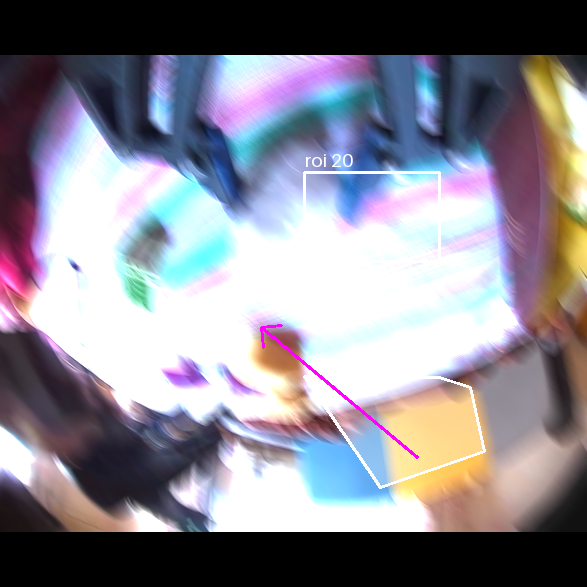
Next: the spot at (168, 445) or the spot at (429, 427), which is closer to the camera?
the spot at (168, 445)

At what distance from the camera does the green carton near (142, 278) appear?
approximately 121 millimeters

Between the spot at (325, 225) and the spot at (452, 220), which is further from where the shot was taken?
the spot at (452, 220)

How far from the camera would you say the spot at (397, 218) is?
approximately 124 millimeters

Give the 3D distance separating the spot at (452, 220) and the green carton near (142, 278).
approximately 207 millimeters

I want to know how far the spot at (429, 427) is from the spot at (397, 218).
approximately 848 millimeters

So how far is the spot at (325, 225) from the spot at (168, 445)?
approximately 202 millimeters

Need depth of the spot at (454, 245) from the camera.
approximately 132 millimeters

